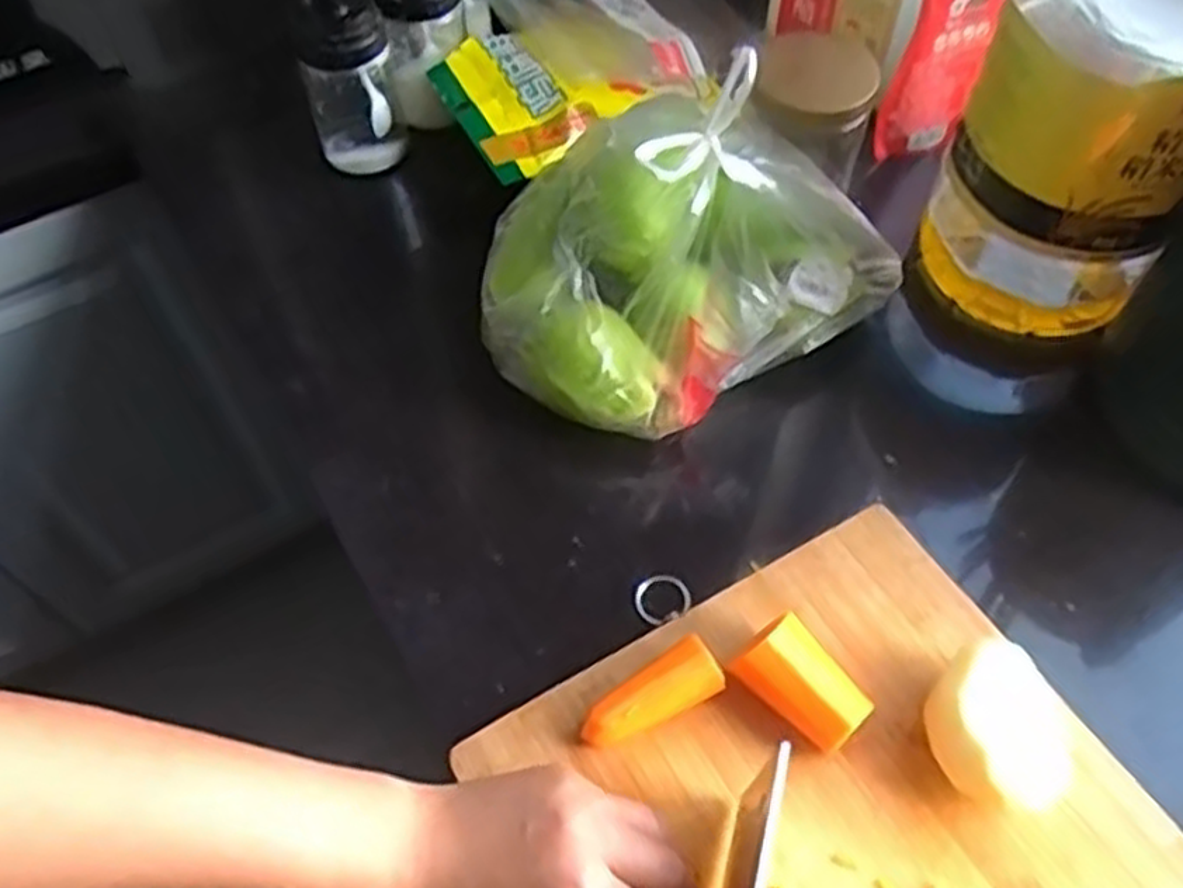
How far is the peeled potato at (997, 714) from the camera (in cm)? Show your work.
Edge pixels: (998, 636), (998, 801)
Real size: about 7.7 cm
Size in pixels = 801 - 636 = 165 px
Focal length: about 980 px
Distance = focal length * real size / size in pixels = 980 * 7.7 / 165 = 45.7 cm
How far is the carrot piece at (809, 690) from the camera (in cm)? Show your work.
Edge pixels: (755, 636), (853, 734)
Real size: about 6.6 cm
Size in pixels = sqrt((853 - 755)^2 + (734 - 636)^2) = 139 px
Distance = focal length * real size / size in pixels = 980 * 6.6 / 139 = 46.5 cm
